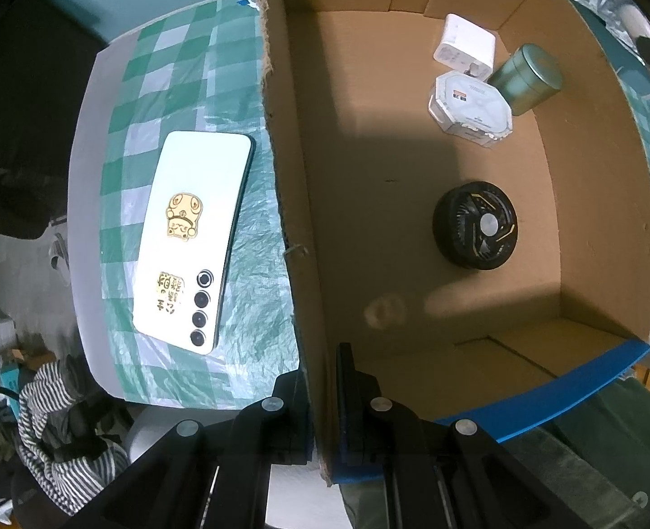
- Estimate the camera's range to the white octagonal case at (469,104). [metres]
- 0.154m or so.
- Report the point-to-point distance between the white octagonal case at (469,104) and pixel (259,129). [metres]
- About 0.152m.
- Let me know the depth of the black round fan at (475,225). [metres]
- The depth is 0.152m.
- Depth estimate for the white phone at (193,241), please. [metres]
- Approximately 0.177m.
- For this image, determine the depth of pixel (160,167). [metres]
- Around 0.174m.
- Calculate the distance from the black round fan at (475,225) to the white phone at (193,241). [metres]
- Around 0.187m, point to point.
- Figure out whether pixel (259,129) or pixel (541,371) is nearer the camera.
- Pixel (541,371) is nearer the lens.
